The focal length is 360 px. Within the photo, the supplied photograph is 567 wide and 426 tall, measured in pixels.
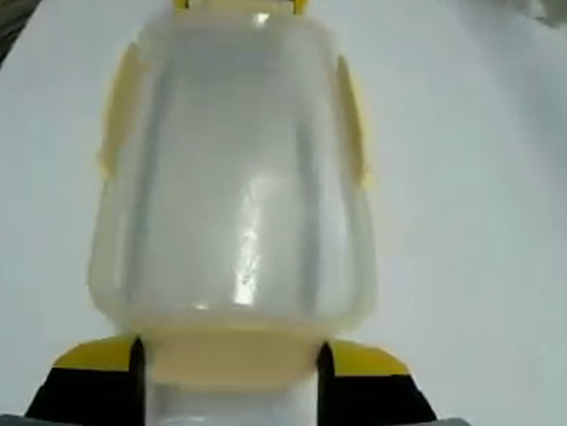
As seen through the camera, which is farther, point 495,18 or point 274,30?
point 495,18

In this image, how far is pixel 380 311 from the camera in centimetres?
21.2

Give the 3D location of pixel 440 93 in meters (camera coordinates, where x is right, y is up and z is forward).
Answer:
(0.143, 0.101, 0.290)

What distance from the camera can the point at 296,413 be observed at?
183mm

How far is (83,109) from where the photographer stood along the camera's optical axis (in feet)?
0.720

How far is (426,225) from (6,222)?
0.916ft

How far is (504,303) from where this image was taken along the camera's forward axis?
23.2 cm

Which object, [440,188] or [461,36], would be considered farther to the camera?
[461,36]

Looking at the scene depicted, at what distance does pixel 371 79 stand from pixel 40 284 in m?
0.281

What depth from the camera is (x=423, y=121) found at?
273mm

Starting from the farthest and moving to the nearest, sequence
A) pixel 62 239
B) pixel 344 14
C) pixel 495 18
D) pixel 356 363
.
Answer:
1. pixel 495 18
2. pixel 344 14
3. pixel 62 239
4. pixel 356 363

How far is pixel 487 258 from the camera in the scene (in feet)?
0.792

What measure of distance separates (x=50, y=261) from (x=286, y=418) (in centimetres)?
16.3

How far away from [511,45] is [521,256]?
0.283 m

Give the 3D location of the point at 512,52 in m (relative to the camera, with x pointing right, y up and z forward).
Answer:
(0.294, 0.186, 0.355)

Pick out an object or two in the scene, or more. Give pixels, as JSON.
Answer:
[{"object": "container", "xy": [232, 176]}]

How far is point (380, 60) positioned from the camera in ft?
0.947

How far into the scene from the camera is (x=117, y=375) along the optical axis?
0.264ft
